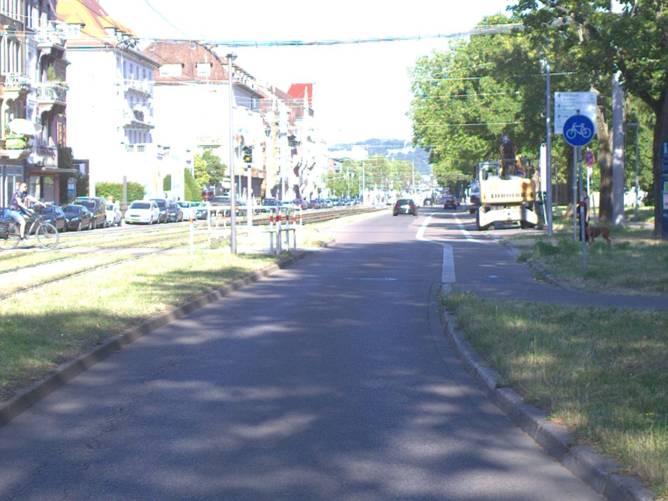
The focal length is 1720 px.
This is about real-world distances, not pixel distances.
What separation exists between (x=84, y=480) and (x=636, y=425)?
3355 millimetres

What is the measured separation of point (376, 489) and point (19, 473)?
6.74 feet

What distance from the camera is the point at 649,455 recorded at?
9508mm

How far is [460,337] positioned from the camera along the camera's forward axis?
63.3 ft

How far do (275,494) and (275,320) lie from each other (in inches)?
477

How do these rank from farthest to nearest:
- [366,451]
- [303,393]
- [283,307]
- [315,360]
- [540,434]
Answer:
[283,307]
[315,360]
[303,393]
[540,434]
[366,451]

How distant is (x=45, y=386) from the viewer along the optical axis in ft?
42.7

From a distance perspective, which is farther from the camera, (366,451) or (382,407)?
(382,407)

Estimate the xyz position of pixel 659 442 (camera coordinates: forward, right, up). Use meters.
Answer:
(9.92, 1.86, -1.09)

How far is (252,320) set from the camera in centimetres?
2133

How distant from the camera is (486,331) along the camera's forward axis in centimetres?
1816

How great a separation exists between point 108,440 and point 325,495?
2.33 metres

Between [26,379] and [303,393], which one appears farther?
[303,393]

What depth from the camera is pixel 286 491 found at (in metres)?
9.27

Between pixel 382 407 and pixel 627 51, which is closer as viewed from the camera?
pixel 382 407

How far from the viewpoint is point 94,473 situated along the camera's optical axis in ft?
32.0

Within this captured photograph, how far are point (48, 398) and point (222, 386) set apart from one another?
1.90 meters

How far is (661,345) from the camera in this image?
15.6 meters

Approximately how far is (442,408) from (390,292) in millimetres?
14476

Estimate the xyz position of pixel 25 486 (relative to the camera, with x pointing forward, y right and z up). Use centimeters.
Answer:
(934, -168, -128)

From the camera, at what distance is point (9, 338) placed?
51.3ft

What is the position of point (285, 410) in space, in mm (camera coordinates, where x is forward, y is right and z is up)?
(12670, -353, -1173)

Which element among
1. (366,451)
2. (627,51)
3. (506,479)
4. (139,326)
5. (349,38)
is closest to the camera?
(506,479)
